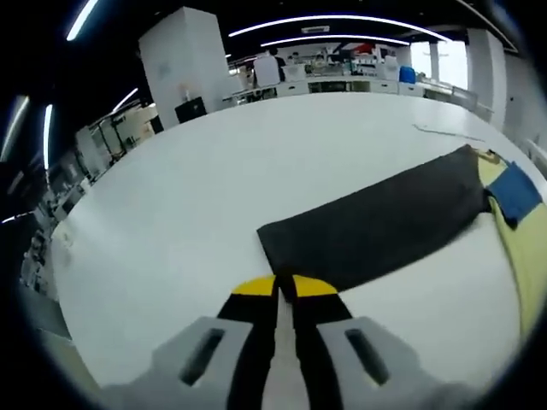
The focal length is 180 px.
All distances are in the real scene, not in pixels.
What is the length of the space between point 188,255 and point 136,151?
3.914 feet

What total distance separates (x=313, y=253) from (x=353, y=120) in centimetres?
39.5

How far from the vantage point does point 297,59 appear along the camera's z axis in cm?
475.8

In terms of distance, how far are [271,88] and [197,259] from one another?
2.301 metres

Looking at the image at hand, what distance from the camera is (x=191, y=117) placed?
1.956 meters

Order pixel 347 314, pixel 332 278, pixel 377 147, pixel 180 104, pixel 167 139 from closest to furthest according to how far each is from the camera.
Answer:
pixel 347 314
pixel 332 278
pixel 377 147
pixel 167 139
pixel 180 104

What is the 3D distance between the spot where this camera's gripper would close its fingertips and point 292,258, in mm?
28

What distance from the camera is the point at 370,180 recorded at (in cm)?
21.2

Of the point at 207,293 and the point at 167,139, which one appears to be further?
the point at 167,139

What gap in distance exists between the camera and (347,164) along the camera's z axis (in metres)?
0.250

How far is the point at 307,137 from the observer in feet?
1.147

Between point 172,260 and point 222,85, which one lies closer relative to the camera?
point 172,260

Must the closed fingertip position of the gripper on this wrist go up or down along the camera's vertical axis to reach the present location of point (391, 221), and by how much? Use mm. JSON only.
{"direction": "up", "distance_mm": 29}

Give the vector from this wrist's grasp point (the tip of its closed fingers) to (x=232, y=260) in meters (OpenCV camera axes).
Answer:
(-0.044, 0.007, 0.036)

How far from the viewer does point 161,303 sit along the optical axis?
12.8 cm

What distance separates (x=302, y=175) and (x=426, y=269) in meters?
0.192

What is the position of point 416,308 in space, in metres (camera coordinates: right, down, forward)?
(0.102, 0.082, 0.089)

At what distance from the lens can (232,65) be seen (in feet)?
15.009

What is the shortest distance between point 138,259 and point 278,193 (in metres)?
0.216

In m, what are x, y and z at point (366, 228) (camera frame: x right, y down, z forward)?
(0.081, 0.027, 0.158)

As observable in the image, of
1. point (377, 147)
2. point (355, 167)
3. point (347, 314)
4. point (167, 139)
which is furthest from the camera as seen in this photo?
point (167, 139)

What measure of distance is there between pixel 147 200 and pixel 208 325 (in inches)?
13.59

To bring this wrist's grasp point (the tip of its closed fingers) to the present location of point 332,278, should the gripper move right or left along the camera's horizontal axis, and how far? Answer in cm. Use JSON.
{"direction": "right", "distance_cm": 4.2}

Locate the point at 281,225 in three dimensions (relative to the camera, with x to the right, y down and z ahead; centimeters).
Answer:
(0.0, 2.6, 18.2)

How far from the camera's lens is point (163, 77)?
1.713m

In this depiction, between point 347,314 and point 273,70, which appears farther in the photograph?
point 273,70

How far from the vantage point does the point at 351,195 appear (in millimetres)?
197
